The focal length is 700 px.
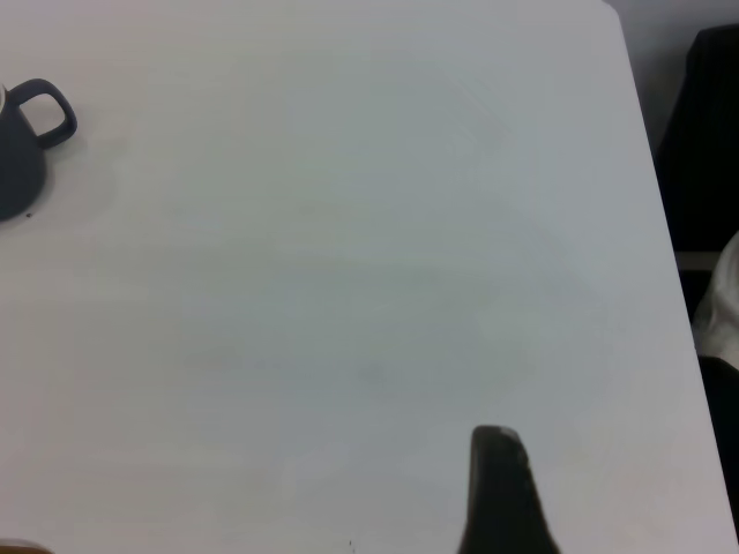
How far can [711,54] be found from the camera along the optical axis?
85.7cm

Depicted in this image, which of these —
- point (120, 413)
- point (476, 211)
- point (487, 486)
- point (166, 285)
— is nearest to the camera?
point (487, 486)

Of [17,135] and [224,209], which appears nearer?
[17,135]

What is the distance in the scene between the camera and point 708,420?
491mm

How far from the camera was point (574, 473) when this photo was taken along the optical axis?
18.37 inches

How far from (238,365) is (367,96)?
0.280 m

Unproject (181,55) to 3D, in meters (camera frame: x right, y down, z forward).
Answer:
(-0.165, -0.207, 0.643)

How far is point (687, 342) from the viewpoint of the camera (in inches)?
20.55

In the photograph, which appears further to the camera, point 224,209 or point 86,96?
point 86,96

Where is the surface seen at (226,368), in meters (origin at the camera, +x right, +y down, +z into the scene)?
(-0.095, 0.060, 0.491)

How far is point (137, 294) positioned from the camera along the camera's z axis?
0.517 m

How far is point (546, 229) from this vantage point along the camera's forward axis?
22.32 inches

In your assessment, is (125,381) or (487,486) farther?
(125,381)

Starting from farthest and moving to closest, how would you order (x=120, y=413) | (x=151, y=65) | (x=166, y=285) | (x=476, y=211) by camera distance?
(x=151, y=65), (x=476, y=211), (x=166, y=285), (x=120, y=413)

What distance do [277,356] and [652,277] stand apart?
295mm

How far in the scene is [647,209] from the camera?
0.583 meters

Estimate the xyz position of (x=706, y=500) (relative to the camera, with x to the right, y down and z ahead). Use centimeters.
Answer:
(22.4, 14.2, 46.2)

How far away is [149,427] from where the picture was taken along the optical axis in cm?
46.7

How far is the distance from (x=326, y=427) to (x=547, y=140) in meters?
0.323

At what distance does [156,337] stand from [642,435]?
1.127 feet

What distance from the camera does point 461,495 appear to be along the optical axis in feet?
1.495

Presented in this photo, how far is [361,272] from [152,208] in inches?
6.85

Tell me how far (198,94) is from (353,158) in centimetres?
15.2
